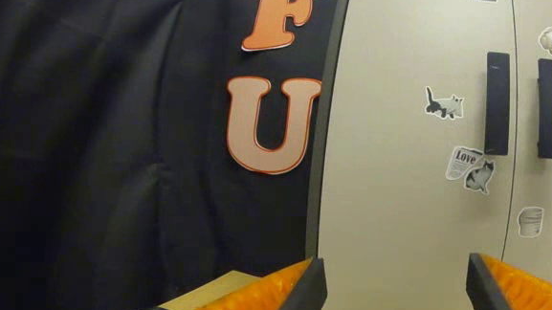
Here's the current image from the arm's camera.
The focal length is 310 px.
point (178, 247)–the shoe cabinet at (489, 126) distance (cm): 109.4
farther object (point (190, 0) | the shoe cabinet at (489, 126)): point (190, 0)
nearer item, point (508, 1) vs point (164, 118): point (508, 1)
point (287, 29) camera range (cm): 98.2
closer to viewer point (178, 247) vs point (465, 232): point (465, 232)
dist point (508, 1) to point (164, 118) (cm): 101.7
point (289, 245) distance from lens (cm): 103.8
